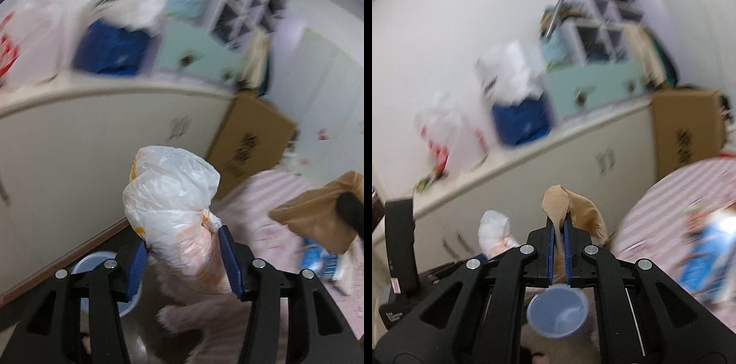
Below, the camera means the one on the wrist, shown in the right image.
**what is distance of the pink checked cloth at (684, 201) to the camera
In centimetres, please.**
26.1 centimetres

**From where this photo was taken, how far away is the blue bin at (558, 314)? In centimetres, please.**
70.2 centimetres

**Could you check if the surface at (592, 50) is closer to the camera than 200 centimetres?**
yes

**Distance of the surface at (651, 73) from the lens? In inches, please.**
35.0 inches

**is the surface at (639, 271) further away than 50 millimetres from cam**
yes

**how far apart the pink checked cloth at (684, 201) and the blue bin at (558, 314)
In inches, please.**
32.1 inches

